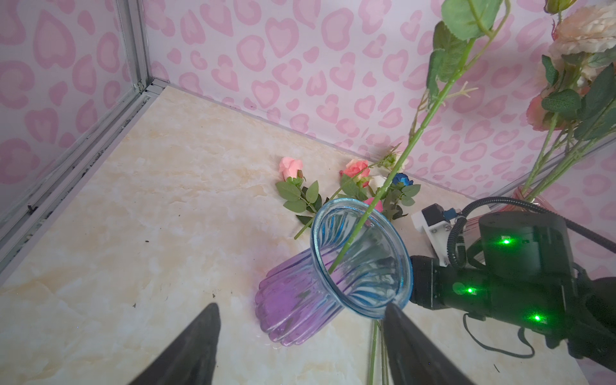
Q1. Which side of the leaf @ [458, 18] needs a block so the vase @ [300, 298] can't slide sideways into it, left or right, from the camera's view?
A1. left

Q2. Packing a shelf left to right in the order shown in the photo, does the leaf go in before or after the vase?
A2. after

